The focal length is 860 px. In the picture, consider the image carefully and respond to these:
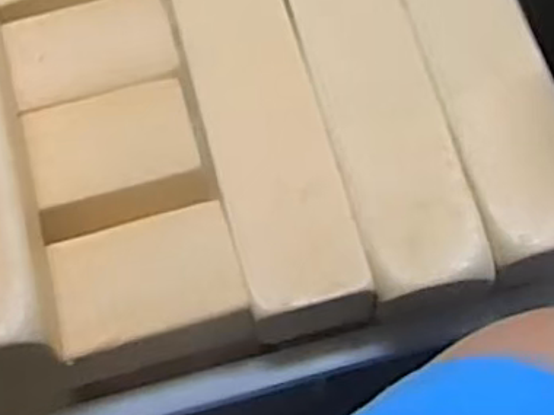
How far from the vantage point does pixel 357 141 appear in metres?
0.569

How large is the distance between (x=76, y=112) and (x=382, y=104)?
0.681ft

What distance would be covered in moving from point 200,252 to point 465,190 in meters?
0.173

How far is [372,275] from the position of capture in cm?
53.0

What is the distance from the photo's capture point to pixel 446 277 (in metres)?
0.530

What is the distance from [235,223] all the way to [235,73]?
112 mm

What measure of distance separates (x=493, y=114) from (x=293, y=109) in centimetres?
13.3

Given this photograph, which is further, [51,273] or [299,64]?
[299,64]

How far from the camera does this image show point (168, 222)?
0.550 m

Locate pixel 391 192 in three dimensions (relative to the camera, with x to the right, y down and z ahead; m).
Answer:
(0.073, -0.010, 0.553)

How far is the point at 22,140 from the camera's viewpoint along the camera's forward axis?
0.574 metres

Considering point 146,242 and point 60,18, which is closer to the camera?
point 146,242

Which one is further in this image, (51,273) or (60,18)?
(60,18)

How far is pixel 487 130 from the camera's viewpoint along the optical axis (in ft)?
1.869

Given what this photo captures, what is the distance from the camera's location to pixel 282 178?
22.00 inches

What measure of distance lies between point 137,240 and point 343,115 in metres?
0.160

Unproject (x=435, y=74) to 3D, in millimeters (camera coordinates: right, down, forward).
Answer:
(108, -91, 586)

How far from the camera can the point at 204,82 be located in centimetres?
58.8

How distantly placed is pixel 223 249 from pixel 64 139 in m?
0.136

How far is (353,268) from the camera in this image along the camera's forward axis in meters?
0.531

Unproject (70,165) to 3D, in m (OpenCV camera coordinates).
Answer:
(-0.136, -0.028, 0.567)
